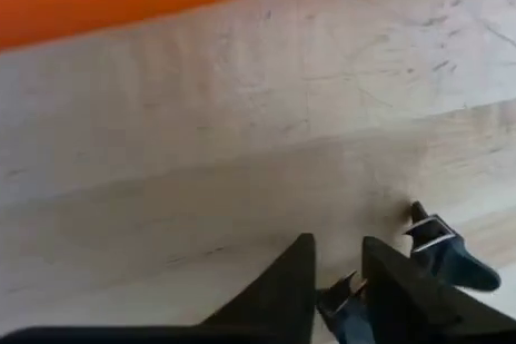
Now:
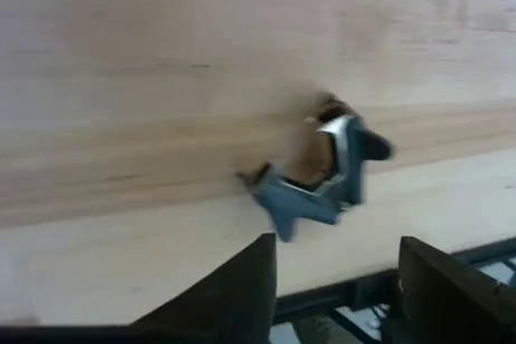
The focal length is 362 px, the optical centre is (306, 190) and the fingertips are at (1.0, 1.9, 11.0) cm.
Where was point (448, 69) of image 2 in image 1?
[499, 176]
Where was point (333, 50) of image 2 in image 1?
[358, 194]
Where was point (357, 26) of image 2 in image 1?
[384, 163]
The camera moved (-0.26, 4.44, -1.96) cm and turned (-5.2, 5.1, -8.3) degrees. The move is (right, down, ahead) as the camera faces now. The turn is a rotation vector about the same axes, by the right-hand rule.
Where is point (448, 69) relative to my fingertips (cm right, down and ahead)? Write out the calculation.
Match in image 1: (499, 176)
Lens distortion: small
Without the rotation = (499, 176) rotated by (5.2, -5.1, 8.3) degrees = (462, 169)
Shift in y = 169 - 69 = 100 px
Pixels from centre = 169 - 190 = -21 px
Depth = (focal length * move down - pixels from centre * move ahead) / shift = (362 * 4.44 - (-21) * (-1.96)) / 100 = (1607.28 - 41.16) / 100 = 1566.12 / 100 = 15.7 cm
Right of the camera = (x - centre x) * depth / focal length = (448 - 306) * 15.7 / 362 = 6.2 cm
Down from the camera = (y - centre y) * depth / focal length = (69 - 190) * 15.7 / 362 = -5.2 cm
From the fingertips = (right, down, depth) - fingertips = (6.2, -5.2, 15.7) - (1.0, 1.9, 11.0) = (5.2, -7.1, 4.7) cm
If I closed now, would that point be between the fingertips? no
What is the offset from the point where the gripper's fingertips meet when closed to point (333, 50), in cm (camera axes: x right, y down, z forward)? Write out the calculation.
Match in image 1: (358, 194)
Lens distortion: small
Without the rotation = (358, 194) rotated by (5.2, -5.1, 8.3) degrees = (327, 166)
Shift in y = 166 - 50 = 116 px
Pixels from centre = 166 - 190 = -24 px
Depth = (focal length * move down - pixels from centre * move ahead) / shift = (362 * 4.44 - (-24) * (-1.96)) / 116 = (1607.28 - 47.04) / 116 = 1560.24 / 116 = 13.5 cm
Right of the camera = (x - centre x) * depth / focal length = (333 - 306) * 13.5 / 362 = 1.0 cm
Down from the camera = (y - centre y) * depth / focal length = (50 - 190) * 13.5 / 362 = -5.2 cm
From the fingertips = (right, down, depth) - fingertips = (1.0, -5.2, 13.5) - (1.0, 1.9, 11.0) = (0.0, -7.1, 2.5) cm
If I closed now, would that point be between the fingertips? no
